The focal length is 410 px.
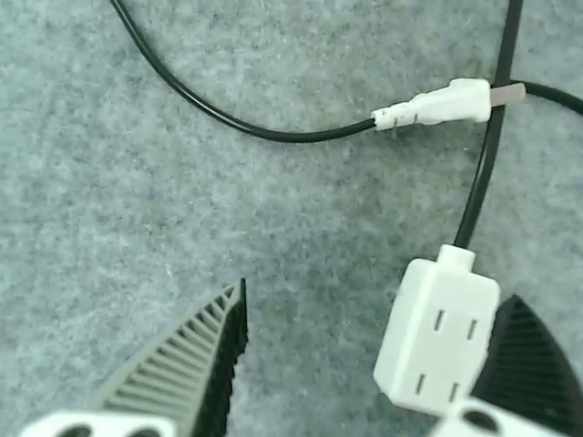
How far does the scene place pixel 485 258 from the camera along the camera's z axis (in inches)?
6.42

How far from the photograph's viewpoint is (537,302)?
0.546ft

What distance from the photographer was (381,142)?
0.162m

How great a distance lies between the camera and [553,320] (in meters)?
0.168

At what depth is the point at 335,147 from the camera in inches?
6.34

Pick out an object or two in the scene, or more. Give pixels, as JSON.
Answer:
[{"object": "white two-prong plug", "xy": [437, 104]}]
